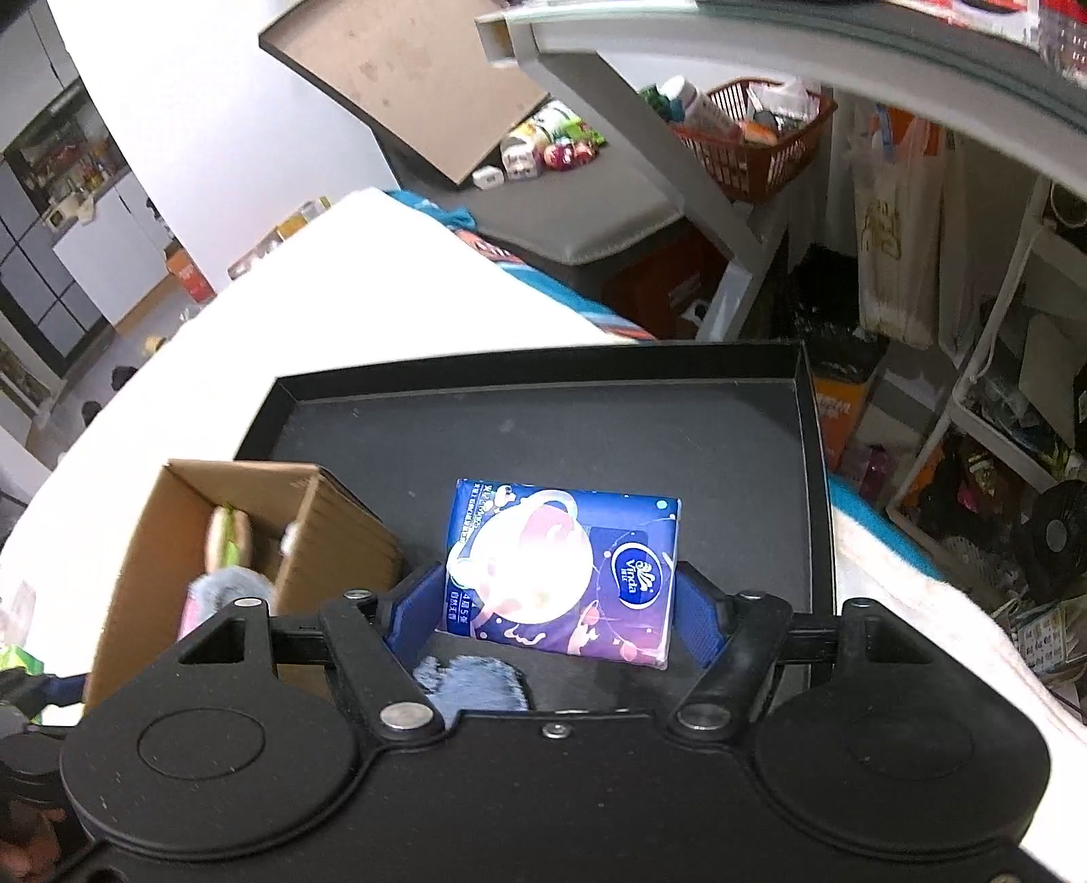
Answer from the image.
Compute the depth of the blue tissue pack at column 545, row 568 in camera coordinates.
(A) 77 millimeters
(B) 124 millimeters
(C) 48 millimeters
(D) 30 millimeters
B
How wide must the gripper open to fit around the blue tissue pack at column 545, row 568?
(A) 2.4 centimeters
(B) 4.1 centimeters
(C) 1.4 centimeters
B
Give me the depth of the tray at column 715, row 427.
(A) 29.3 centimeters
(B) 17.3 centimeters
A
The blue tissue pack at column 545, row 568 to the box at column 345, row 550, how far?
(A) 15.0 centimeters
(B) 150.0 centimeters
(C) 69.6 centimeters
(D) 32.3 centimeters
A
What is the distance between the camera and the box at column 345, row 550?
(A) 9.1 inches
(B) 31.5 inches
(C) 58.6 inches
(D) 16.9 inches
A
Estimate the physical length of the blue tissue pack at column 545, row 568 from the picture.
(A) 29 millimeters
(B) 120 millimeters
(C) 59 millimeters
C
